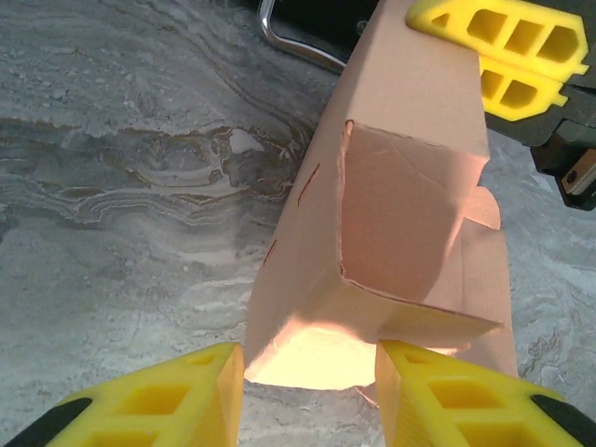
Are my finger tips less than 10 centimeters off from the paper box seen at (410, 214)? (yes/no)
yes
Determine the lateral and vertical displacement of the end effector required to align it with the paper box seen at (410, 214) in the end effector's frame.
right 2.8 centimeters and up 3.1 centimeters
